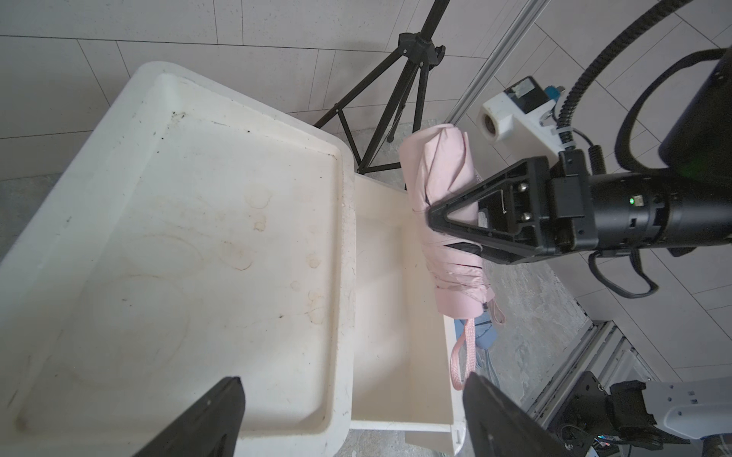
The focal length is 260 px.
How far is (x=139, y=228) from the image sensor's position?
0.178m

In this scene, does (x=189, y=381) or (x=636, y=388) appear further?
(x=636, y=388)

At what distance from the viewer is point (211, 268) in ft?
0.601

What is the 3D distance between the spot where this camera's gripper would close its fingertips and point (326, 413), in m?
0.101

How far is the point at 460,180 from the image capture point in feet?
0.681

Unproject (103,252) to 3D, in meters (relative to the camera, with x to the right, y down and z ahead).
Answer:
(-0.163, 0.007, 0.165)

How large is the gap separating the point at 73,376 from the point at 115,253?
0.068m

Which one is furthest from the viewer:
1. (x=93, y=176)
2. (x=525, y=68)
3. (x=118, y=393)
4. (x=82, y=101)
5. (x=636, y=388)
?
(x=525, y=68)

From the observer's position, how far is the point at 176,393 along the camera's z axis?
152mm

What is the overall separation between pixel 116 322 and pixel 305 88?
508 mm

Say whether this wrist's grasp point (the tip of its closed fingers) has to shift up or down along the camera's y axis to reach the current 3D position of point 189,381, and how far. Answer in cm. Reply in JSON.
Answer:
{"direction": "down", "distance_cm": 3.0}

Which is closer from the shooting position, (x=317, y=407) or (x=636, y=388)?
(x=317, y=407)

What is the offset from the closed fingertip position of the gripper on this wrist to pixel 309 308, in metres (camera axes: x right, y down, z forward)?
(-0.037, 0.000, 0.107)

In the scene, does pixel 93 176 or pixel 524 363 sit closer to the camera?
pixel 93 176

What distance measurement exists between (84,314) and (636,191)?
14.10 inches

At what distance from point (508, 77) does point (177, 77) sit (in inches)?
32.71

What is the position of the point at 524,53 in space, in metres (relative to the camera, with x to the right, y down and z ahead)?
(0.448, -0.465, 0.680)

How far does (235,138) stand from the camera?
24.0 cm

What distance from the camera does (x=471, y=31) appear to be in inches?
24.35

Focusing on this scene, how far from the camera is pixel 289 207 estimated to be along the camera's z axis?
23.2cm

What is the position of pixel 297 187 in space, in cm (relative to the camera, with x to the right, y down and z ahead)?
(-5.6, -4.7, 24.6)

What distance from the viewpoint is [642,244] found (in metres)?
0.179

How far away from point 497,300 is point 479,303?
448 millimetres

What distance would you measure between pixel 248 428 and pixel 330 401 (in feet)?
0.171

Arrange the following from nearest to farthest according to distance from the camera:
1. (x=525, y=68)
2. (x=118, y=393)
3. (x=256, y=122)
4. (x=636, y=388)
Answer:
(x=118, y=393) < (x=256, y=122) < (x=636, y=388) < (x=525, y=68)

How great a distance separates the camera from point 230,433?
3.29 inches

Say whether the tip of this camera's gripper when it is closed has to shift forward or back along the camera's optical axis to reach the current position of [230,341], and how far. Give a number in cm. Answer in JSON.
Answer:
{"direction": "forward", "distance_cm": 7.6}
